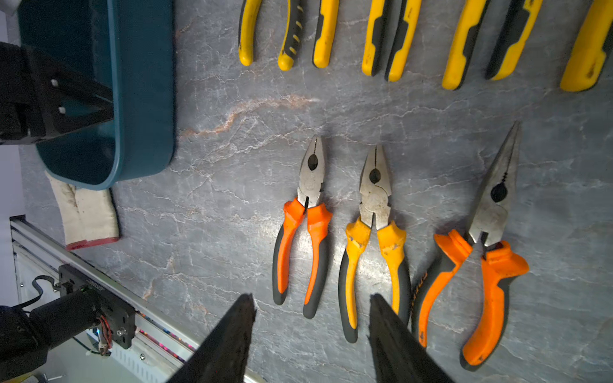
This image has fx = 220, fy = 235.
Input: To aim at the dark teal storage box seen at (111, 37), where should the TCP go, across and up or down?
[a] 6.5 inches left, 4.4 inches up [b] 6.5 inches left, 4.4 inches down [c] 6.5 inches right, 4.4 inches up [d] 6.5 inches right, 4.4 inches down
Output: [a] 6.5 inches left, 4.4 inches up
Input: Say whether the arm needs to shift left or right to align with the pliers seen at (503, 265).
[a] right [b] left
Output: [a] right
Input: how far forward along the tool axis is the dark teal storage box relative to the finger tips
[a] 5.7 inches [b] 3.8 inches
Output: [a] 5.7 inches
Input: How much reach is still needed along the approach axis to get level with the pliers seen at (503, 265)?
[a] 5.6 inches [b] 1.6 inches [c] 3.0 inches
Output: [b] 1.6 inches
